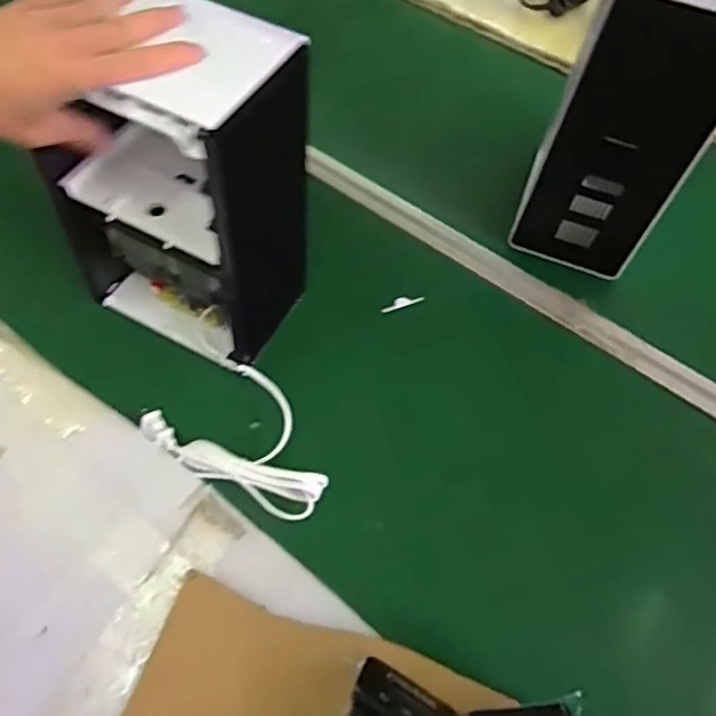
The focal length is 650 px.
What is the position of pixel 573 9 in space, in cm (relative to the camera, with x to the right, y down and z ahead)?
(37.8, -61.0, 109.5)

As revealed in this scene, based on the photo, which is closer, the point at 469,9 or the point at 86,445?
the point at 86,445

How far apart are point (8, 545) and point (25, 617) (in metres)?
0.07

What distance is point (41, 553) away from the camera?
613 millimetres

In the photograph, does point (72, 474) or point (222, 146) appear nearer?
point (222, 146)

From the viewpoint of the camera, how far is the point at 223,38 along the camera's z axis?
472mm

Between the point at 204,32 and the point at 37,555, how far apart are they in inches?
19.19

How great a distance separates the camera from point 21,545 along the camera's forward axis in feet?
2.02

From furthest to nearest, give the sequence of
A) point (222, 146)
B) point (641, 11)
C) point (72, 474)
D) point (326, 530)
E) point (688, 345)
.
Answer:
point (688, 345), point (326, 530), point (72, 474), point (641, 11), point (222, 146)

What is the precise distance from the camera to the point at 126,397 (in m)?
0.80

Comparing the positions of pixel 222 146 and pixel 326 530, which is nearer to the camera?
pixel 222 146

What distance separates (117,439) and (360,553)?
278 mm

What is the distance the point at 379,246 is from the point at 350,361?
0.475 ft

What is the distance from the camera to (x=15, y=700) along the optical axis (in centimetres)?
56.0

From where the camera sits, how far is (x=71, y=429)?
649mm

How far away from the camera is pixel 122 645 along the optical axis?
57.1cm

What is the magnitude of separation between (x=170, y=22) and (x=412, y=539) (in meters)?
0.54

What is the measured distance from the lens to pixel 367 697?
1.687 ft

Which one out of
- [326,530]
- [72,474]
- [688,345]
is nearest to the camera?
[72,474]

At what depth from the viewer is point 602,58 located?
0.59 m

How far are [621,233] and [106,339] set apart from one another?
640 millimetres

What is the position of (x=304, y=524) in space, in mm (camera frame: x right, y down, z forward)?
(-58, 176, 710)

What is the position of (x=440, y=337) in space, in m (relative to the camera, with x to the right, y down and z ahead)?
(0.095, -0.025, 0.762)
